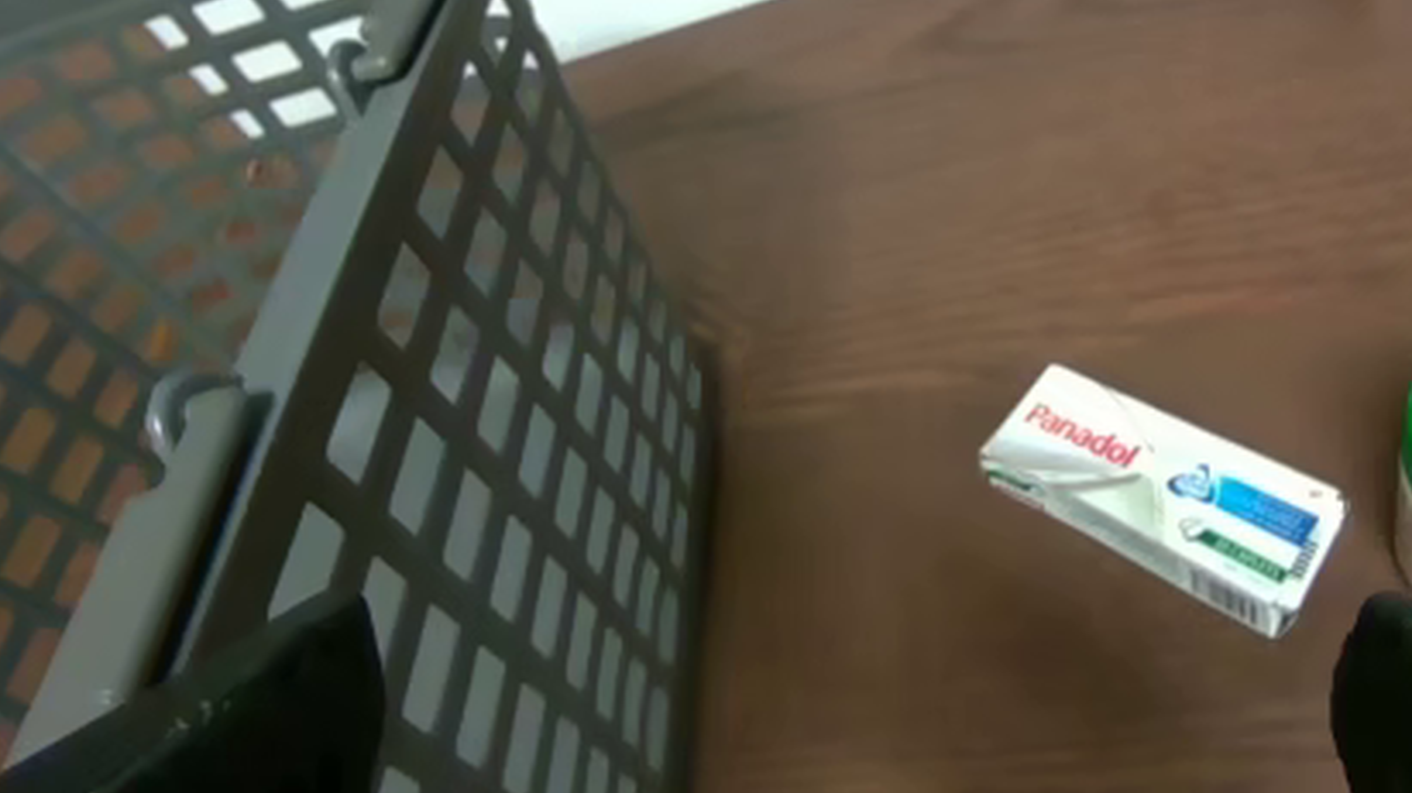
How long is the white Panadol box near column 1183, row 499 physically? 12.1 centimeters
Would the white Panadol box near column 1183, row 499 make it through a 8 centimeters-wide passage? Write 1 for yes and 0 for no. 1
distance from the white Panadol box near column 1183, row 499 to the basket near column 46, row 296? 44.1 centimeters
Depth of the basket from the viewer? 43.5 centimeters
